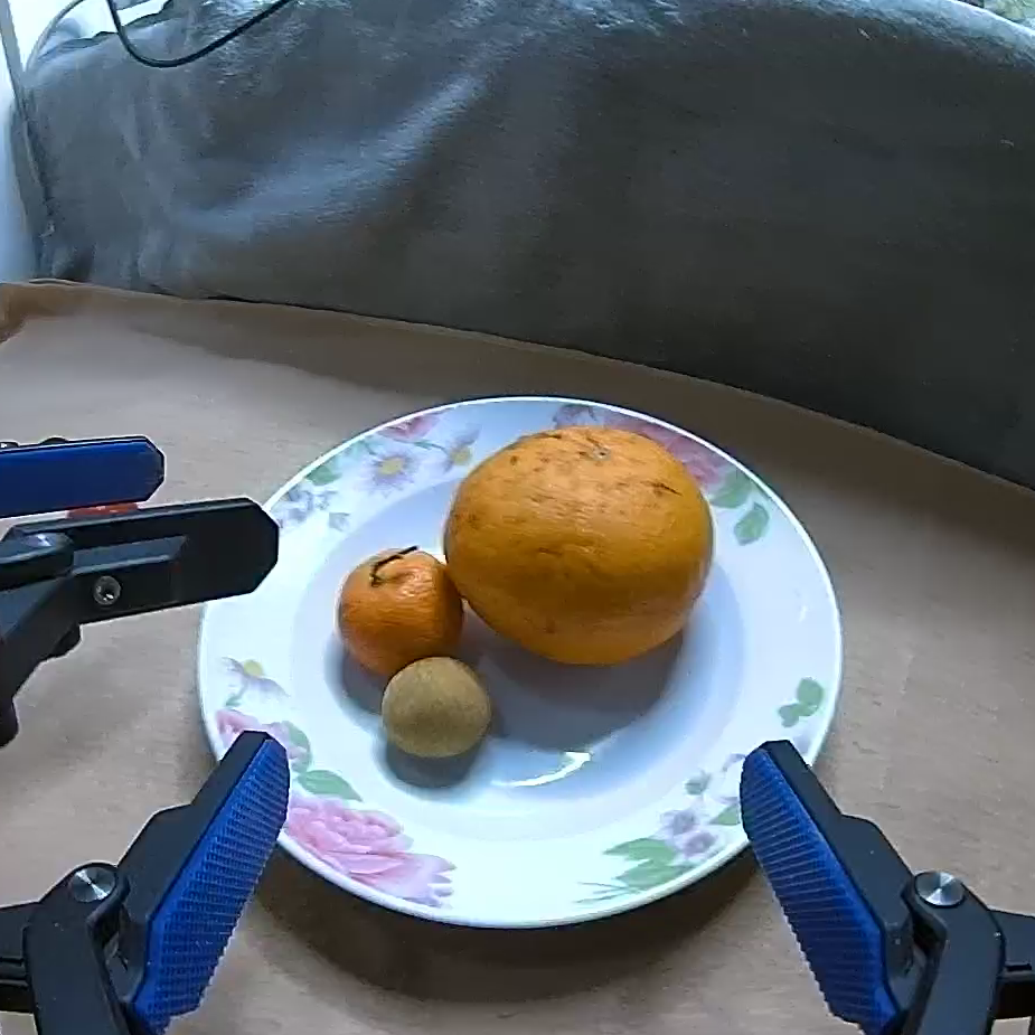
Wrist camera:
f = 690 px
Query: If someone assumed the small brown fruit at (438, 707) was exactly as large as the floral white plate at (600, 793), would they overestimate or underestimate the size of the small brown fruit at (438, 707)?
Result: overestimate
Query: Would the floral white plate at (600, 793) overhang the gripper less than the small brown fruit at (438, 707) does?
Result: no
